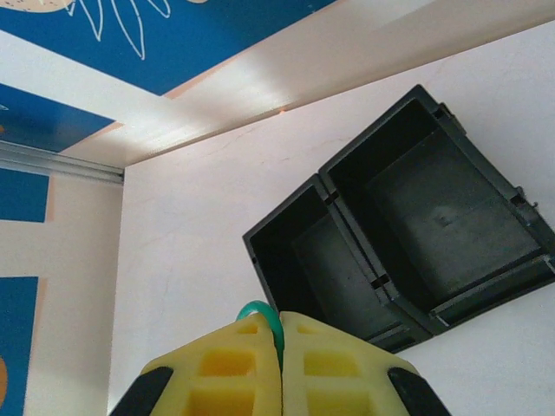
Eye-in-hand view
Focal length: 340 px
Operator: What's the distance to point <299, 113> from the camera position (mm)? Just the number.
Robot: 466
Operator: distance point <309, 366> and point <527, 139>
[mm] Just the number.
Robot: 325
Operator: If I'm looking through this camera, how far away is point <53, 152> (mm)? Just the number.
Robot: 685
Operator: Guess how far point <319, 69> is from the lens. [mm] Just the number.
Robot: 396
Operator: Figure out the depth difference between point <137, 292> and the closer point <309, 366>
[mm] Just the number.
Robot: 601
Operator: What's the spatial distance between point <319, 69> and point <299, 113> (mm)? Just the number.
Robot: 79
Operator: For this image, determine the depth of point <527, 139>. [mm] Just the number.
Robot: 297
